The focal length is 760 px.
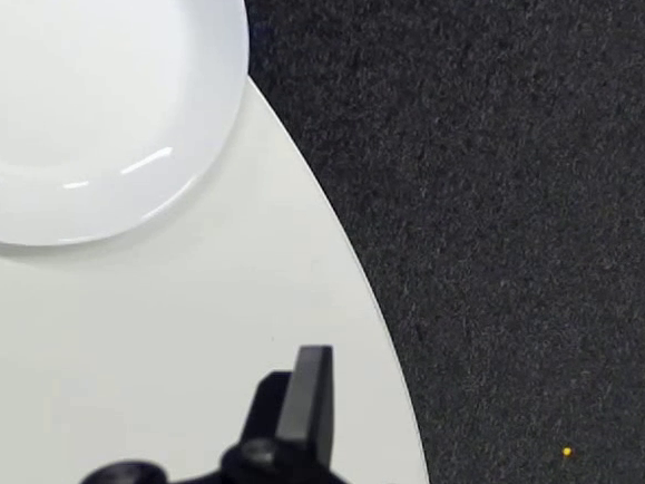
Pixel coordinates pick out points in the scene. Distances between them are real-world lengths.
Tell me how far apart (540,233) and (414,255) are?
8.65 inches

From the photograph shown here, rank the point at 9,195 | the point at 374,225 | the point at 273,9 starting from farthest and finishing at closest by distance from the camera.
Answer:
the point at 374,225
the point at 273,9
the point at 9,195

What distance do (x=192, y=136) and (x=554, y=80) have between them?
0.938 m

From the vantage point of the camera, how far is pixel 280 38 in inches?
43.94

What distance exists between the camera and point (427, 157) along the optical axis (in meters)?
1.187

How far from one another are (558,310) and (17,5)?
109.0cm

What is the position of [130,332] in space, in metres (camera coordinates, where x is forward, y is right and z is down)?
(0.411, -0.100, 0.048)

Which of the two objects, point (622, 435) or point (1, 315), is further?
point (622, 435)

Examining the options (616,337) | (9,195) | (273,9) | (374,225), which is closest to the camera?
(9,195)

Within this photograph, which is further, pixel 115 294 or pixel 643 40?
pixel 643 40

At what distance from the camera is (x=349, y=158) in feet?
3.838

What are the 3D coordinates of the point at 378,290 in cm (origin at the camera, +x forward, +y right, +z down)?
(122.6, 9.2, 7.9)

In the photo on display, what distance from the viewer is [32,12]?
371 millimetres

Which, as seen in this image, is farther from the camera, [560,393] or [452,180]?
[560,393]

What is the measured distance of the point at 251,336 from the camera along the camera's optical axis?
421 mm

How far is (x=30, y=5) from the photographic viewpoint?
0.370m

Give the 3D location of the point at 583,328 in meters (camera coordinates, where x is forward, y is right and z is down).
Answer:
(1.301, 0.459, 0.152)

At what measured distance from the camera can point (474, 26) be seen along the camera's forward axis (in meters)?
1.155

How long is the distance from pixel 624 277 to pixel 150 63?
1.105 metres

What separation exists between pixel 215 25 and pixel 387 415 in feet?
0.766

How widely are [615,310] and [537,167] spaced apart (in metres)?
0.305

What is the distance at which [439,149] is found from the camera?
1188 millimetres

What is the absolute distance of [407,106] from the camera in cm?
116.5
